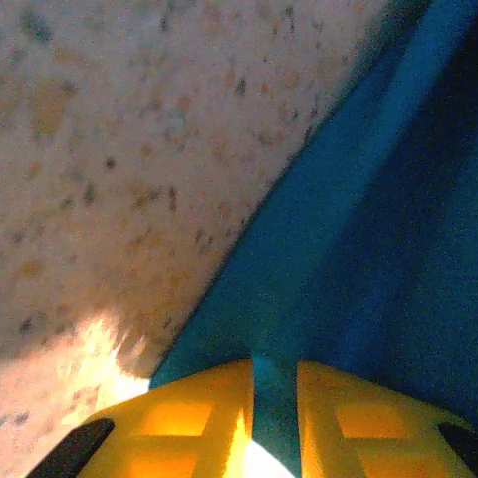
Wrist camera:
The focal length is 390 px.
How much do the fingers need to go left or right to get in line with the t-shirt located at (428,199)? 0.030 meters right
